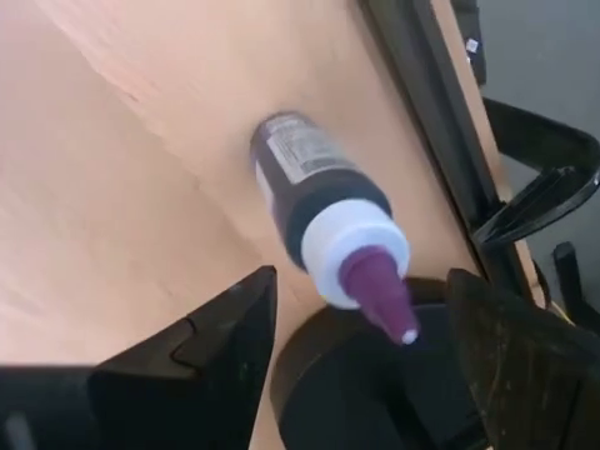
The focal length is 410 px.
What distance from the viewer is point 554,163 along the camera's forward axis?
0.642ft

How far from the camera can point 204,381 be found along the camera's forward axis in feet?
0.197

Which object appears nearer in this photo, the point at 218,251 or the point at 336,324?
the point at 218,251

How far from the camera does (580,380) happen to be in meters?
0.057

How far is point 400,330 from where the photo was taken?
87 mm

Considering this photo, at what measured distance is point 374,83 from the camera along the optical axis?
0.581 feet

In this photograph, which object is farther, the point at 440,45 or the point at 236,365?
the point at 440,45

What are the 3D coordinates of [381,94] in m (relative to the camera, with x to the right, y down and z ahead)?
(0.037, -0.059, 0.180)

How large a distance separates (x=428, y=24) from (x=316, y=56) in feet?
0.150

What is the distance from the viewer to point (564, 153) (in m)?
0.194

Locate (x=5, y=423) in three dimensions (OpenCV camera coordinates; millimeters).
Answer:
(-26, 18, 38)

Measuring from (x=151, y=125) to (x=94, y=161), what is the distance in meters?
0.028

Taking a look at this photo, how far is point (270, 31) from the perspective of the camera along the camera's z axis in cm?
15.9

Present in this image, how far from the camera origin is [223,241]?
20.0 centimetres

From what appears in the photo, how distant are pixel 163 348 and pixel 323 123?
5.40 inches

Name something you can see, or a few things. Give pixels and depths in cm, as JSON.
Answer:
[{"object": "purple food coloring bottle", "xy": [325, 219], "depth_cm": 10.5}]

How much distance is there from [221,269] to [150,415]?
0.162 m

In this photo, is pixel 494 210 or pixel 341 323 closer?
pixel 494 210
